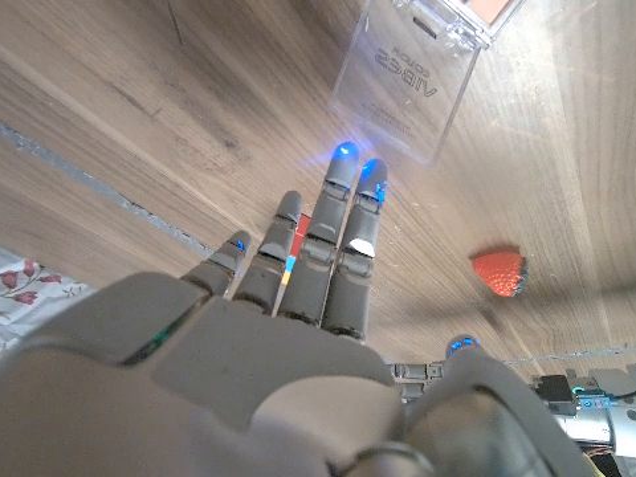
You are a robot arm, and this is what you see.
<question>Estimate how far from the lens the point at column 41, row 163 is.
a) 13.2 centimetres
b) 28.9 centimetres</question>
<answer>b)</answer>
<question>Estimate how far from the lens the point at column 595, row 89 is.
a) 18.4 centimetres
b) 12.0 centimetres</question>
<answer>a)</answer>
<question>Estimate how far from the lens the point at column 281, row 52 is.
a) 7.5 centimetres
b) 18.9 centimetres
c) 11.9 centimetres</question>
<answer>b)</answer>
